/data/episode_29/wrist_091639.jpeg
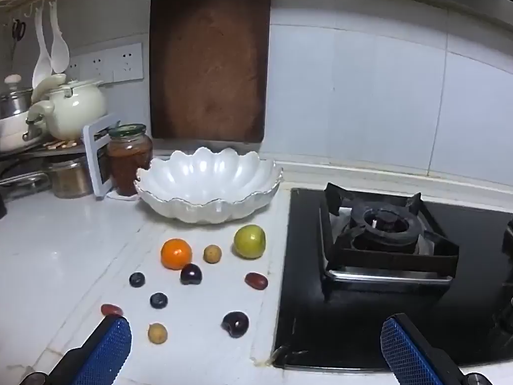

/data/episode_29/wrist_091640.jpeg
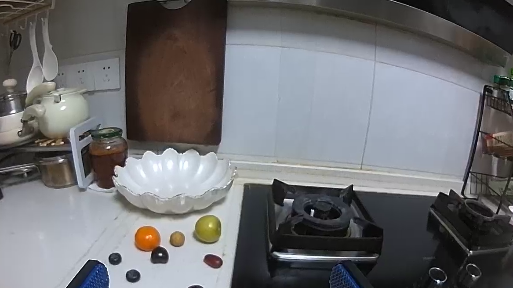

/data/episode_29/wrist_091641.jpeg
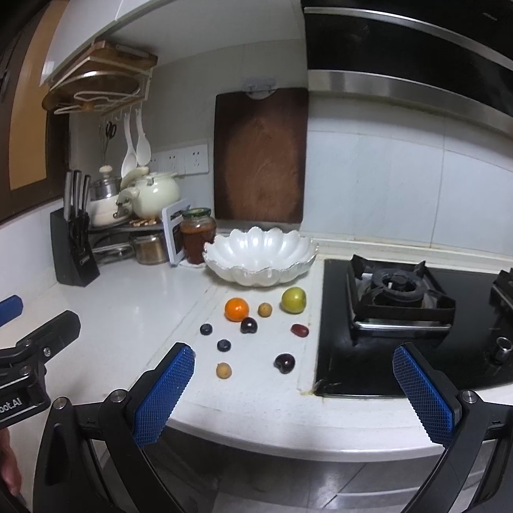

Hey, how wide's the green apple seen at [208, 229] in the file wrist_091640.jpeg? about 4.7 centimeters
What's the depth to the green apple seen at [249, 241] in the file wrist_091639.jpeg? about 43.2 centimeters
